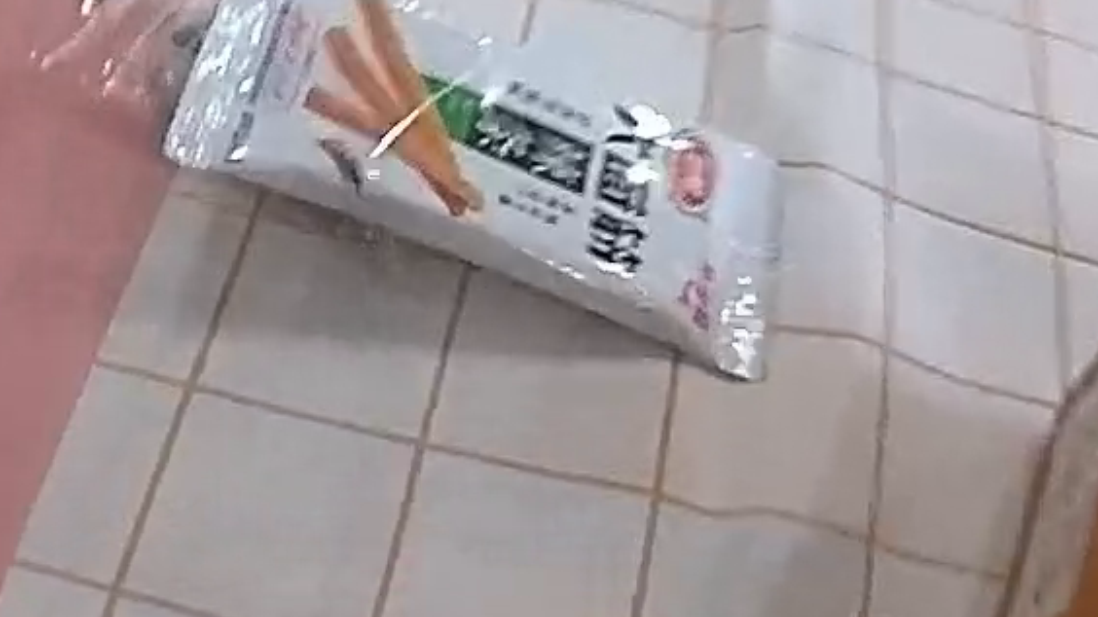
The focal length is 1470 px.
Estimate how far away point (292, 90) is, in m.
0.292
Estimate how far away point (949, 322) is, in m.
0.323
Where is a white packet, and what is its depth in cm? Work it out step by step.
Pixel: (511, 158)
Edges: (202, 33), (776, 255)
Span in pixels = √((776 − 202)² + (255 − 33)²) = 615 px
Real span ≈ 13.7 cm
Distance from the camera = focal length × real span / span in pixels = 1470 × 13.7 / 615 = 32.7 cm
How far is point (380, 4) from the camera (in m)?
0.310
